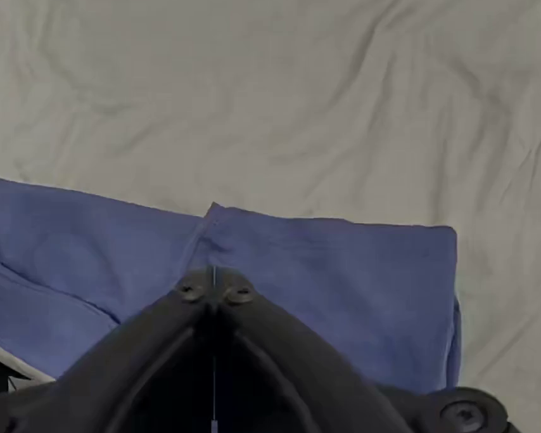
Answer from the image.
- How far is point x=290, y=109 from where the picture was taken?
1. 56.9 centimetres 2. 28.0 centimetres
- 2
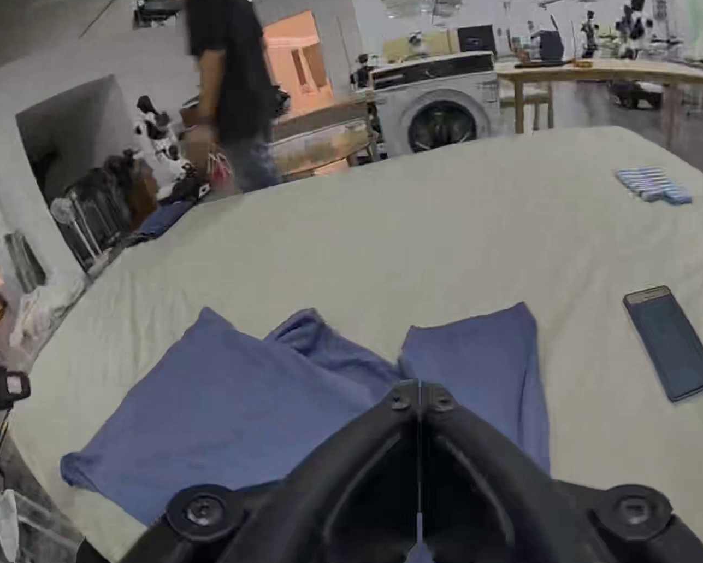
- How far is point x=644, y=48 from where the picture was taken?
1. 286.2 centimetres 2. 178.4 centimetres
- 2
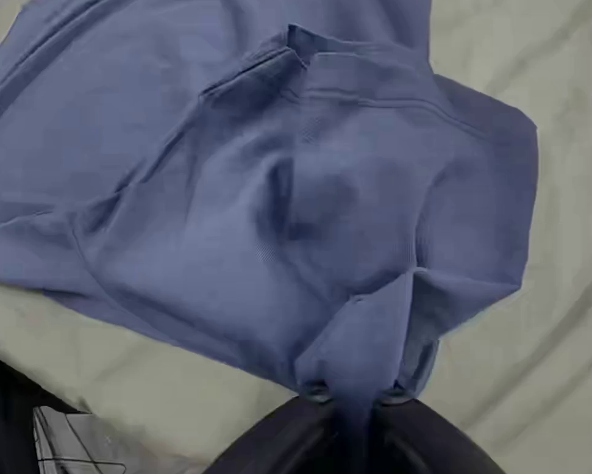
- How far is point x=174, y=142 from where the picture was taken?
1. 8.6 centimetres 2. 15.7 centimetres
- 2
